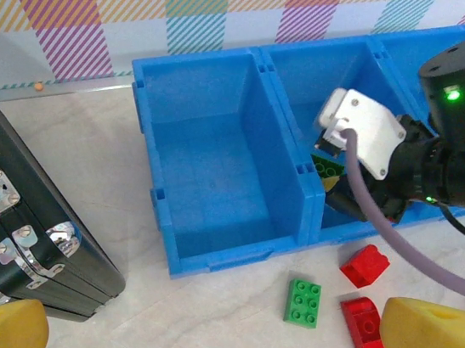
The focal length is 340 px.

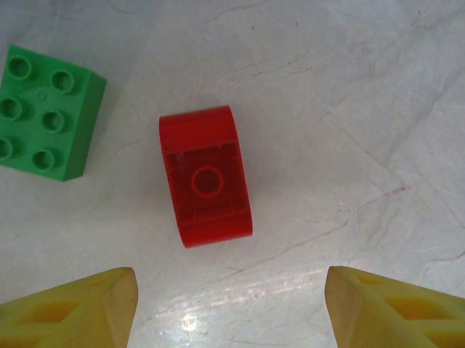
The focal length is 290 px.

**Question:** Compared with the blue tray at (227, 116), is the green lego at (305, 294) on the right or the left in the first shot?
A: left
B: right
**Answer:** B

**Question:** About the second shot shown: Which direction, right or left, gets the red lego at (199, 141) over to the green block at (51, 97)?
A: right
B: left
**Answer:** B

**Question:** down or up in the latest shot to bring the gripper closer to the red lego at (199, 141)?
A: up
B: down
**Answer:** A

